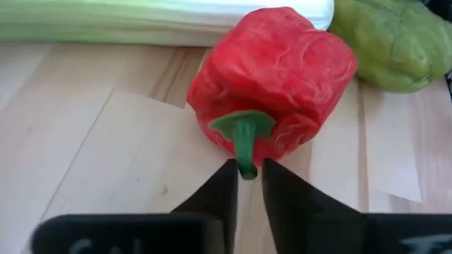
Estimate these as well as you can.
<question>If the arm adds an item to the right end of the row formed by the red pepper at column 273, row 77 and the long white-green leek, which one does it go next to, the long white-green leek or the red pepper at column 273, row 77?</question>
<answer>the red pepper</answer>
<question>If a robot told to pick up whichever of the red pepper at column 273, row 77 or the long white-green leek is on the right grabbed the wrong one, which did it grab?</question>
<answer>the long white-green leek</answer>
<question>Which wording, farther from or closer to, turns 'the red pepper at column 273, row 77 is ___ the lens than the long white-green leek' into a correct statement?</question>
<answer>closer to</answer>
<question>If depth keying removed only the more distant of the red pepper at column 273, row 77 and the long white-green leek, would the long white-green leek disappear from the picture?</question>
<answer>yes</answer>
